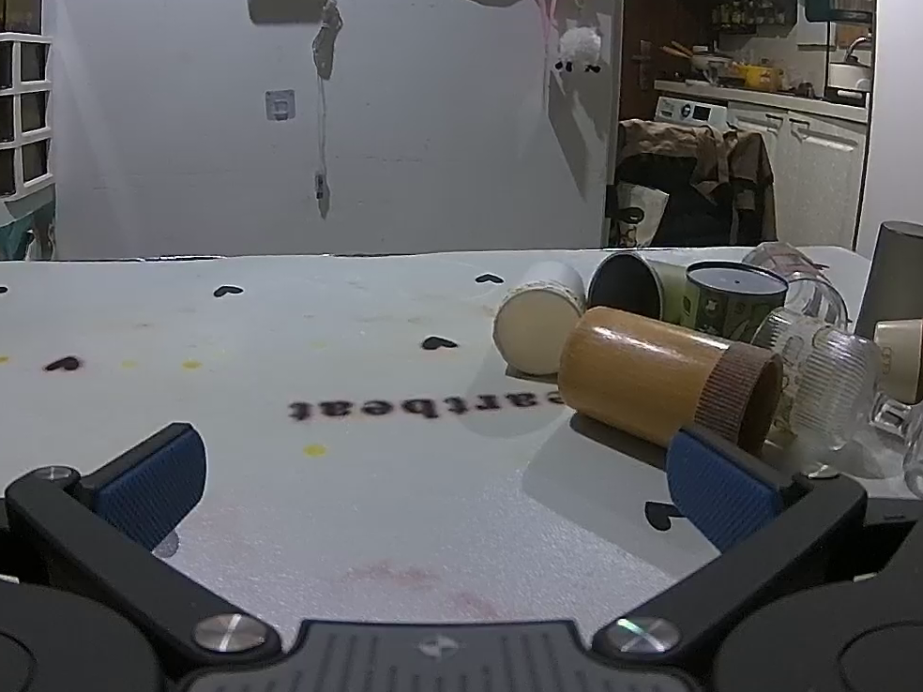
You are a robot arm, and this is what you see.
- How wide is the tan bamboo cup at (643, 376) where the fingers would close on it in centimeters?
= 6.4
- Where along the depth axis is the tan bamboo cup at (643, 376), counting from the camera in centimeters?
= 36.5
